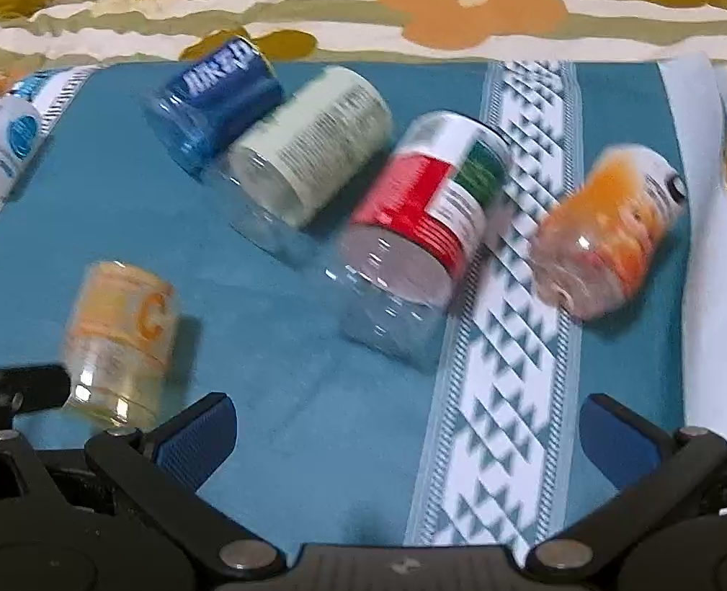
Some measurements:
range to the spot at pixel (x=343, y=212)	32.1 centimetres
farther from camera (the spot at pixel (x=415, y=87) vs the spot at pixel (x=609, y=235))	the spot at pixel (x=415, y=87)
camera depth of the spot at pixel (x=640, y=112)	33.2 centimetres
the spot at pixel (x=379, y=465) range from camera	24.9 centimetres
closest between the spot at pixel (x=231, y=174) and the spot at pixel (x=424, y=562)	the spot at pixel (x=424, y=562)
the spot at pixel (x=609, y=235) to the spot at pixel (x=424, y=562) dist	20.6 centimetres
